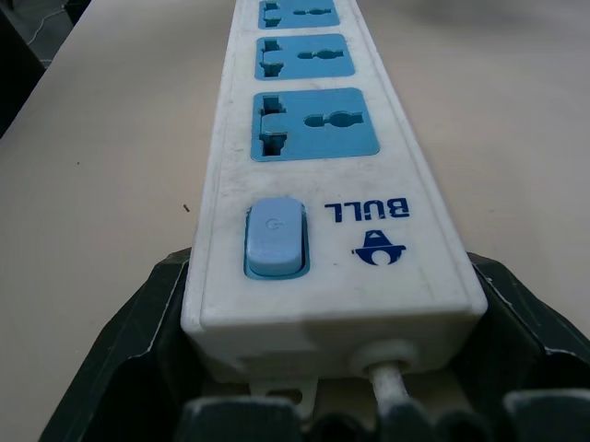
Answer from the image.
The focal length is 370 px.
Can you measure the spot at (223, 379) to the spot at (423, 247)? Use cm. Round it.
5
Could you work out the distance between the spot at (317, 355) and the spot at (401, 231)? Use cm. Round it.
3
Please report the distance between the lens and the spot at (401, 231). Use cm. Round it.
7
Checking: how far is the spot at (318, 17) from my camera right now? Use cm. Round it.
14
I want to know how far the spot at (317, 355) is from the camera. Use cm. Round it.
7
